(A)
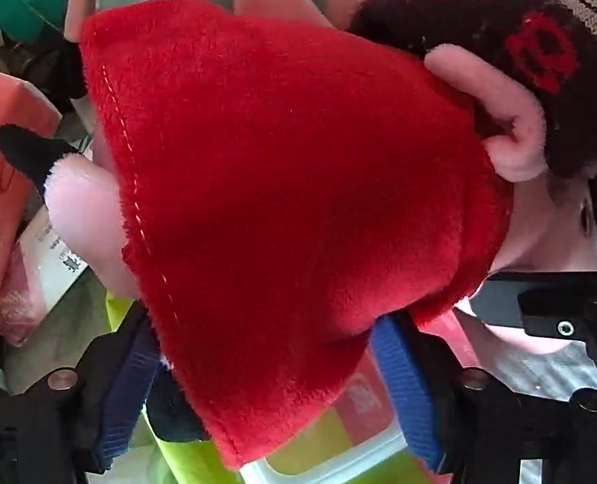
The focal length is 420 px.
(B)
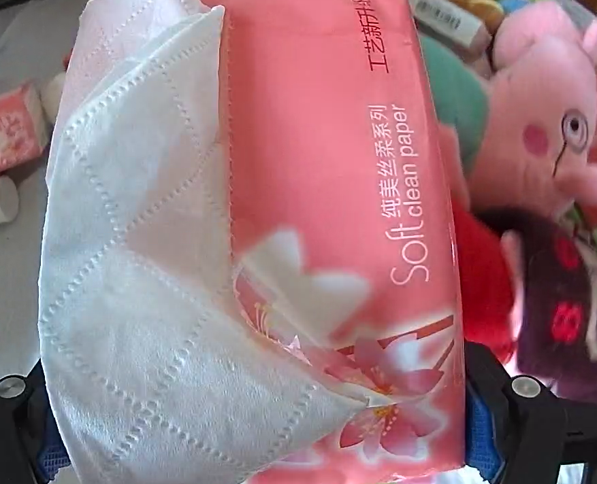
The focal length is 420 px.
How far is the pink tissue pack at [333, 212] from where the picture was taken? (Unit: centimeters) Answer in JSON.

{"value_cm": 8.5}

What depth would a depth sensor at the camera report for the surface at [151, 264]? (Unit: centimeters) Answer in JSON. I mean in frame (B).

{"value_cm": 6.8}

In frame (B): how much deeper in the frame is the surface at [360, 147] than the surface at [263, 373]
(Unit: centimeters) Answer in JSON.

{"value_cm": 2.1}

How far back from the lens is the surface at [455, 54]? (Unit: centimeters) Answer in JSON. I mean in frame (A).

{"value_cm": 8.8}

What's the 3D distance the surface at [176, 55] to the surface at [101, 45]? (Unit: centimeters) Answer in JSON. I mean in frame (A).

{"value_cm": 2.0}

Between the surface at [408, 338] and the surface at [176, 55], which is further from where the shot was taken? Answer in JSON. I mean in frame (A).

{"value": "surface at [408, 338]"}

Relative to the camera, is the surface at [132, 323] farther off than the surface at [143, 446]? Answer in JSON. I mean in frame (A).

{"value": false}

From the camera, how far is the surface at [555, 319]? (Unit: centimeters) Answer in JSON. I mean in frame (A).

{"value_cm": 9.7}

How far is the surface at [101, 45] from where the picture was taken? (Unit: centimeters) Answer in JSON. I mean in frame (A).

{"value_cm": 7.5}

